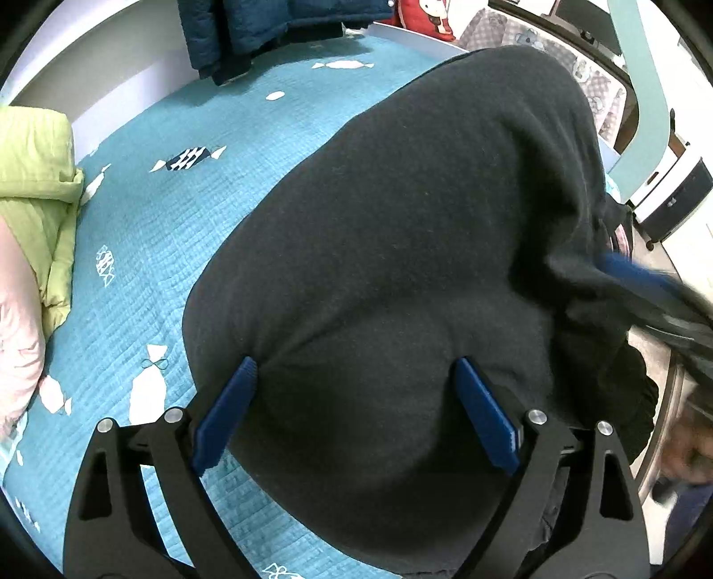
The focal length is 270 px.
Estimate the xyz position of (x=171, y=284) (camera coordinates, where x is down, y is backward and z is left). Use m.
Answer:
(-0.004, -0.290, 0.237)

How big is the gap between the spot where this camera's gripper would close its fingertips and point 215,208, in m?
0.326

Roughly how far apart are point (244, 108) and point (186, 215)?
30.5 cm

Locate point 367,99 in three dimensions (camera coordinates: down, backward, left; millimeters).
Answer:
(-394, -475, -20)

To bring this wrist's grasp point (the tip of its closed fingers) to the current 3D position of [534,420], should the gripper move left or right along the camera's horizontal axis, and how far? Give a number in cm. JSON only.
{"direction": "right", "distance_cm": 5.4}

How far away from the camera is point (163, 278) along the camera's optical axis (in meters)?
0.293

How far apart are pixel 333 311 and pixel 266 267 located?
0.033 meters

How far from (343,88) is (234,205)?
0.393 meters

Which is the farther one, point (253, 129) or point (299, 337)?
point (253, 129)

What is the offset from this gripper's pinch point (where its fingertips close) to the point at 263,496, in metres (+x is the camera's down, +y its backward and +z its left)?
(0.172, -0.070, 0.093)

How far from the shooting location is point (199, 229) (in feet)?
1.065

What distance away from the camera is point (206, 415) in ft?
0.220

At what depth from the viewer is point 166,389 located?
0.773 ft

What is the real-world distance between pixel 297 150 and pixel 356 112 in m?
0.162

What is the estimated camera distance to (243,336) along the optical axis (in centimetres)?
10.8

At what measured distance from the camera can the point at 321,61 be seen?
1.878 feet

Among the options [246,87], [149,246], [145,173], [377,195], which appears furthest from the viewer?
[246,87]

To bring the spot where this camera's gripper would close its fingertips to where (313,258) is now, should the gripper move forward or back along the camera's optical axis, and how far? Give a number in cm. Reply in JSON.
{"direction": "back", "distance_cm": 2.5}

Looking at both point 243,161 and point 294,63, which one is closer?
point 243,161

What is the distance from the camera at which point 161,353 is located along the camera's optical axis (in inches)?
9.89

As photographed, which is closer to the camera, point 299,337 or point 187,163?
point 299,337

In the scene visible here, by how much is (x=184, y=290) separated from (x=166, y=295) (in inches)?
1.14

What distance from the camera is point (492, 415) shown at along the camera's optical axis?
0.245 ft

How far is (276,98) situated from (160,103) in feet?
1.391

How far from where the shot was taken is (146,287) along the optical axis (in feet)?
0.938

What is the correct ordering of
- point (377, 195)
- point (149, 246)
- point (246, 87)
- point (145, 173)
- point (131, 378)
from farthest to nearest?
point (246, 87) > point (145, 173) > point (149, 246) > point (131, 378) > point (377, 195)

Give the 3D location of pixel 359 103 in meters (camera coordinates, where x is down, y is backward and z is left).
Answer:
(-0.374, -0.465, -0.004)
